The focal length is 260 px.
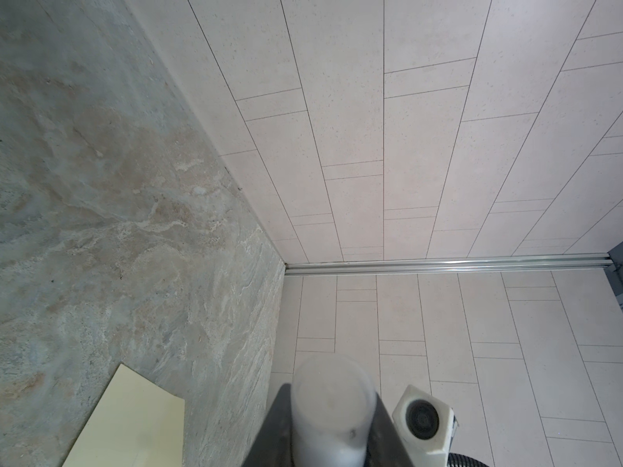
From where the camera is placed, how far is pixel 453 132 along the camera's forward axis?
46.8 centimetres

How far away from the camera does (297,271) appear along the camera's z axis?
3.033 ft

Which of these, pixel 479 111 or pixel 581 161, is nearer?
pixel 479 111

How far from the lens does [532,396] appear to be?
1.982ft

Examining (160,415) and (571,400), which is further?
(571,400)

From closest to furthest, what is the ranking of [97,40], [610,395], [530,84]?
[97,40], [530,84], [610,395]

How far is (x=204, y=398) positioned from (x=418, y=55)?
2.009ft

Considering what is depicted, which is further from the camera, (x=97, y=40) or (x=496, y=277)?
(x=496, y=277)

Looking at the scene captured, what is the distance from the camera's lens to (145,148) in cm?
37.1

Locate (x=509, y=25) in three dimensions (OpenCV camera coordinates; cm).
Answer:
(25.7, -25.0, 34.3)

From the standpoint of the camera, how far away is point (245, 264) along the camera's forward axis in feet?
2.02

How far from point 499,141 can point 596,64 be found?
13.7cm

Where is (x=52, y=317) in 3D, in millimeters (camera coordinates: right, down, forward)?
(-243, 74, 251)

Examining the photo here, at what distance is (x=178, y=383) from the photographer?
1.283ft

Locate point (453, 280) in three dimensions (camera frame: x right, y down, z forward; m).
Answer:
(0.446, 0.140, 0.792)

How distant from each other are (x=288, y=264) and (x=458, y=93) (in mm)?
687

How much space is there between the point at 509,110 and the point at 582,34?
0.10 m

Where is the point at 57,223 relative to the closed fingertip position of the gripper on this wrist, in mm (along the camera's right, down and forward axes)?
(-248, -65, 172)

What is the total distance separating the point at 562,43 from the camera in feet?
1.14

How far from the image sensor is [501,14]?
33.7cm

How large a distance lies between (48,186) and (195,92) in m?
0.28

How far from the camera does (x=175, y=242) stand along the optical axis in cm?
40.9

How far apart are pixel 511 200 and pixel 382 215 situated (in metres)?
0.29

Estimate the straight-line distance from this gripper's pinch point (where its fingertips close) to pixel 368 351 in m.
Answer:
0.73

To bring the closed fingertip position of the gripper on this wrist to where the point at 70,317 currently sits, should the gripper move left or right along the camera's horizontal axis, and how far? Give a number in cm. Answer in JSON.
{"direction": "left", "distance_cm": 24.2}

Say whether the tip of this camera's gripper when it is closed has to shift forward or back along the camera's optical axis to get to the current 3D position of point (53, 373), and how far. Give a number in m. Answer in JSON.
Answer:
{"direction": "forward", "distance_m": 0.155}

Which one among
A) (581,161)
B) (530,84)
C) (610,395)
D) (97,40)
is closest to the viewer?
(97,40)
